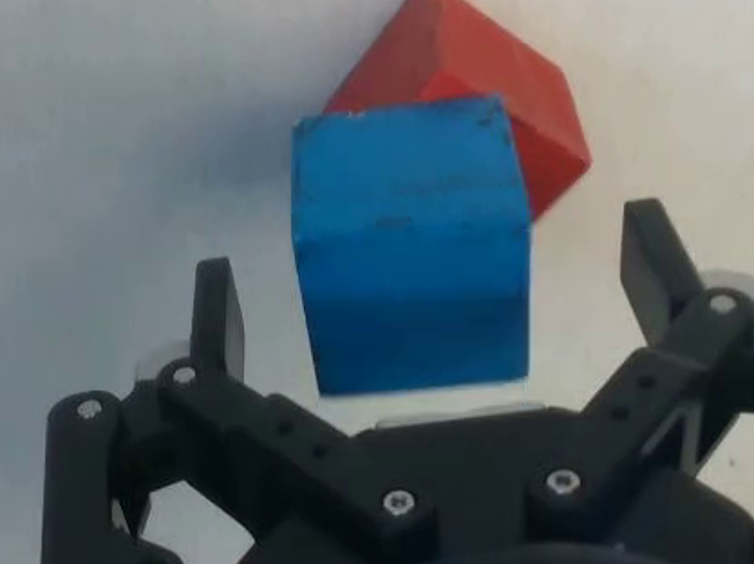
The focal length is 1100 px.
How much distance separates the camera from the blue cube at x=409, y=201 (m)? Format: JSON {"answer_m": 0.230}
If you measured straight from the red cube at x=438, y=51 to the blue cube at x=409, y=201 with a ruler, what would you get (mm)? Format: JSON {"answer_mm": 50}
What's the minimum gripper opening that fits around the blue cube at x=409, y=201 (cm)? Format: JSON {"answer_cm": 4.8}
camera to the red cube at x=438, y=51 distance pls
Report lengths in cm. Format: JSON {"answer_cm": 25.8}
